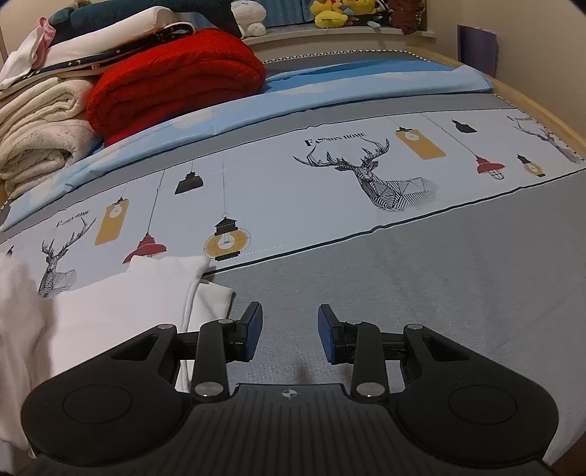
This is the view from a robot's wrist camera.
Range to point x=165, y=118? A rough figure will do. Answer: 73 centimetres
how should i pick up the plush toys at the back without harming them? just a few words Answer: grip them gently around the body
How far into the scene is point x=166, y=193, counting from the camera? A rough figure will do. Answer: 49 centimetres
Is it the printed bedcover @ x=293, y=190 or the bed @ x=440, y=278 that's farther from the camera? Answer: the printed bedcover
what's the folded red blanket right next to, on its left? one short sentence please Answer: it's next to a pile of folded cream-coloured bedding.
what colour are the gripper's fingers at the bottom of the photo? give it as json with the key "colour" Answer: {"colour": "black"}
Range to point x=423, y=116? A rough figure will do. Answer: 56 centimetres
